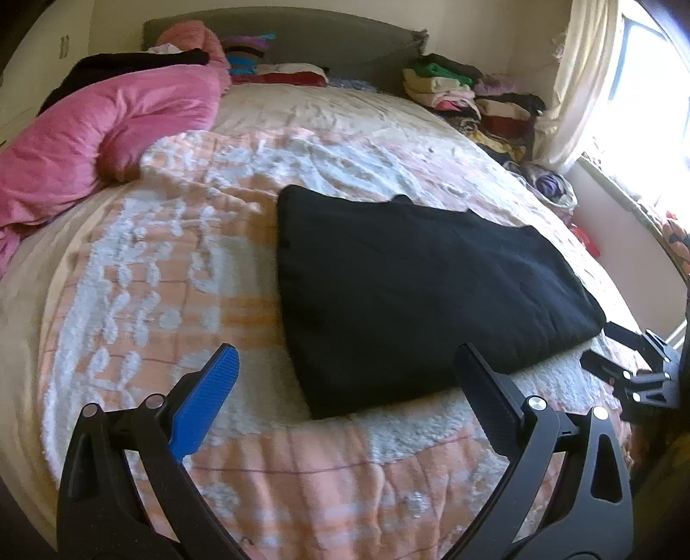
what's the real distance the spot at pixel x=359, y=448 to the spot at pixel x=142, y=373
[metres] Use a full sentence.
The vector from the spot at pixel x=359, y=448 to the spot at pixel x=142, y=373 has a length of 0.156m.
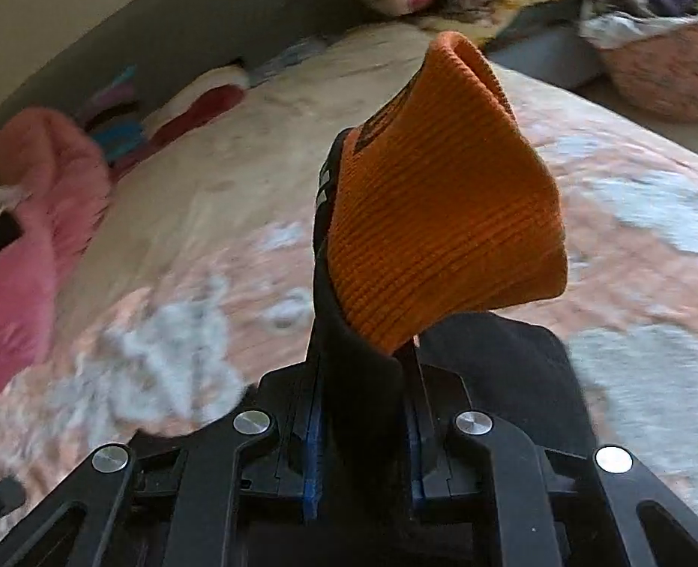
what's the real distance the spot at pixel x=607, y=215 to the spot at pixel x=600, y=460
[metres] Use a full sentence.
The vector from the spot at pixel x=607, y=215 to the spot at pixel x=600, y=460 has a length of 0.356m.
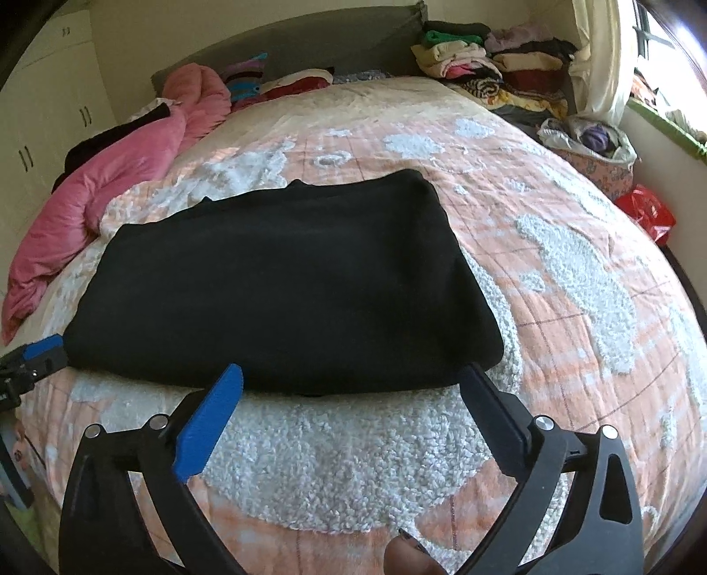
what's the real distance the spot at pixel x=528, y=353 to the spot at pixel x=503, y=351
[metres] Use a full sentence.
The vector from the spot at pixel x=528, y=353 to the spot at pixel x=503, y=351 has a length of 0.029m.
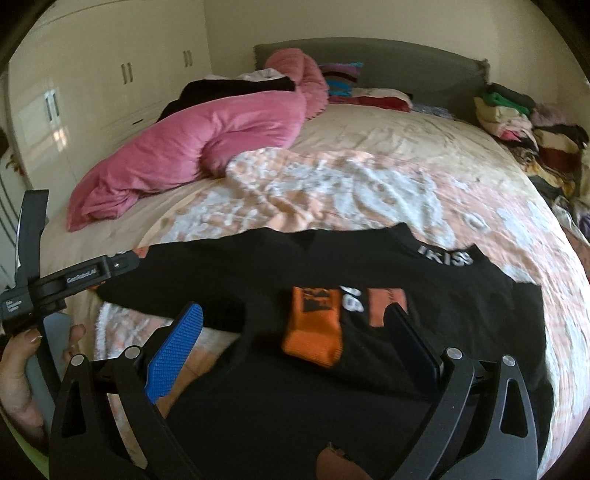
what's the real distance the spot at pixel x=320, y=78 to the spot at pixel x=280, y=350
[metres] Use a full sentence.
The vector from the spot at pixel x=320, y=78 to the spot at pixel x=280, y=350 has a length of 1.729m.
